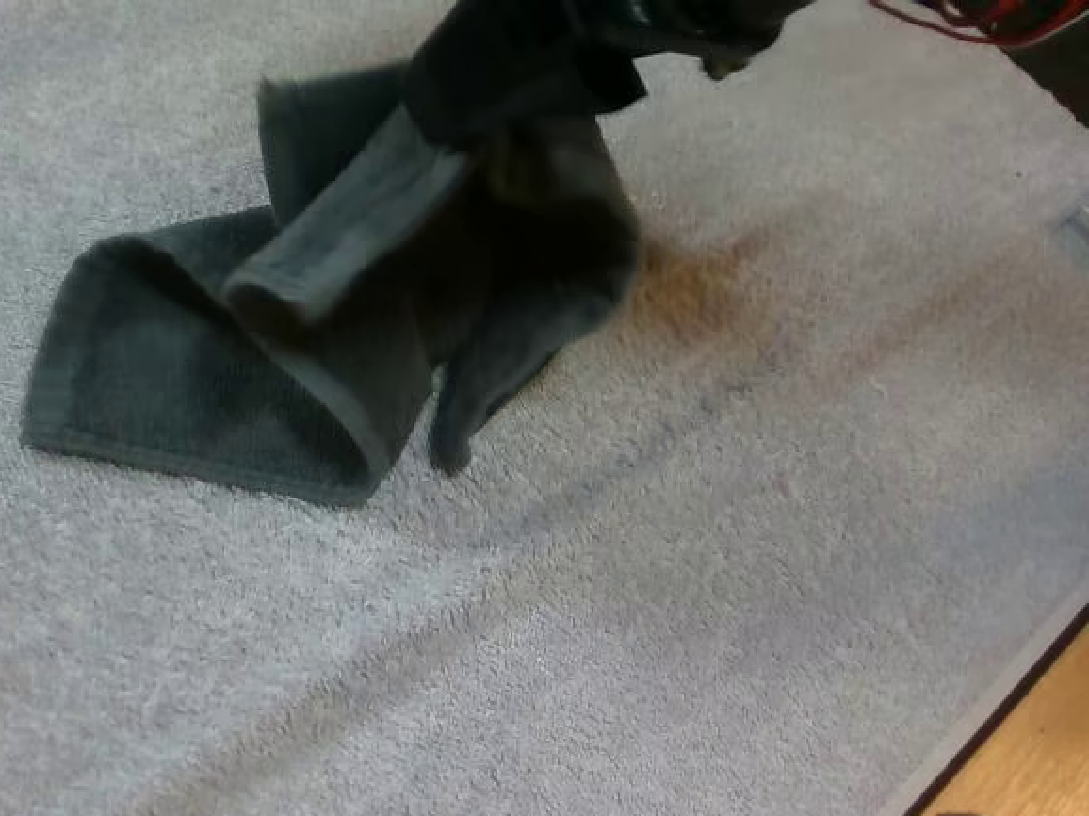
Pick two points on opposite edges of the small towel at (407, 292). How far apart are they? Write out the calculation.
Physical size ≈ 16.6 cm
Endpoints: (115, 236), (594, 328)
Size in the image = √((594 - 115)² + (328 - 236)²) = 488 px
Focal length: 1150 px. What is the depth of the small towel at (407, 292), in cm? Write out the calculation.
Depth = focal length × physical size / size in the image = 1150 × 16.6 / 488 = 39.1 cm
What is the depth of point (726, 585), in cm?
39.5
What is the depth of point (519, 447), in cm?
39.8
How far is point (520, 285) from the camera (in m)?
0.395
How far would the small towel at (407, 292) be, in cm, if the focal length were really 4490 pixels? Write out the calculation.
Depth = focal length × physical size / size in the image = 4490 × 16.6 / 488 = 152.7 cm
